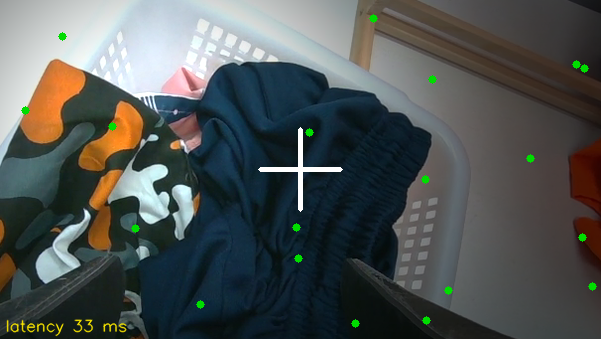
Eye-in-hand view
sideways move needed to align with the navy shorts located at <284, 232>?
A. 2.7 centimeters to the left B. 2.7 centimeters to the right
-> B
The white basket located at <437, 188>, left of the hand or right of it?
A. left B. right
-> B
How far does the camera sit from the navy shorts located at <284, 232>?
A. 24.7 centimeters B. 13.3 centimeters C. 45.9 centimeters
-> A
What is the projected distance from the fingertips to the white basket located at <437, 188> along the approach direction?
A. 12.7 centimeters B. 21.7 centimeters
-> A
